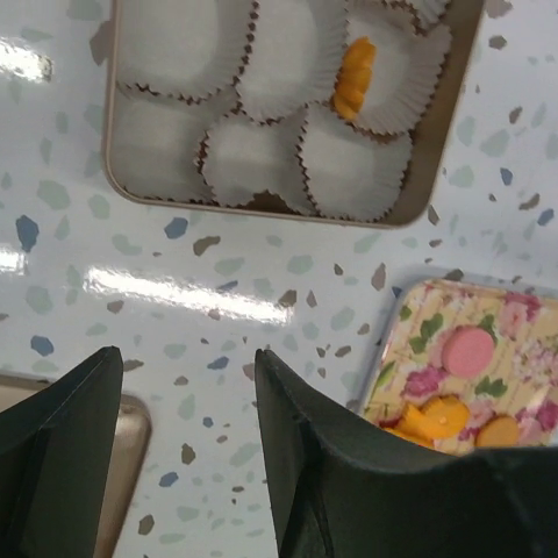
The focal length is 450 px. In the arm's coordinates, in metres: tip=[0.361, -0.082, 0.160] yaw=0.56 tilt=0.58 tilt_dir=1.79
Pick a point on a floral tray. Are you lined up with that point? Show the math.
Floral tray: pixel (526, 384)
Spot straight below the gripper: (145, 253)
Offset right in the picture ~ 0.335 m
Offset up in the picture ~ -0.137 m
Picture right, in the arm's axes = (cos(yaw), sin(yaw)) = (cos(0.56), sin(0.56)) = (0.847, 0.531)
Picture up, in the arm's axes = (-sin(yaw), cos(yaw)) = (-0.531, 0.847)
Move = offset right * picture right + offset up * picture up = 0.335 * (0.847, 0.531) + (-0.137) * (-0.531, 0.847) = (0.356, 0.062) m
Goal = tip + move = (0.361, -0.082) + (0.356, 0.062) = (0.717, -0.020) m
Distance to move = sqrt(0.356**2 + 0.062**2) = 0.361 m
Lined up (within 0.02 m)? 0.361 >= 0.02, so no
